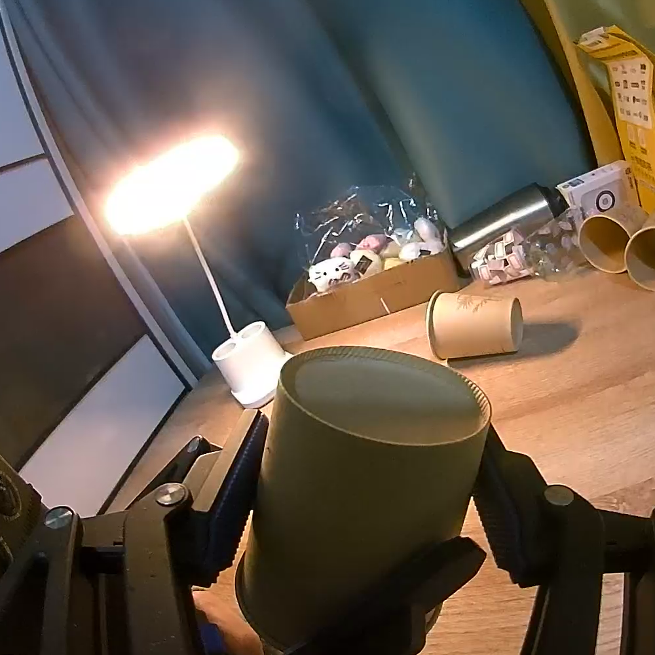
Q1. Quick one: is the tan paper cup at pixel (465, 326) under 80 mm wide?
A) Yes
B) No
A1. A) Yes

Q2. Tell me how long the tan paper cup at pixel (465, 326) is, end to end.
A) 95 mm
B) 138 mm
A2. A) 95 mm

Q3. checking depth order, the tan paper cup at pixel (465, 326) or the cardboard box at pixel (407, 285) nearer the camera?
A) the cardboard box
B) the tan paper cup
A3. B) the tan paper cup

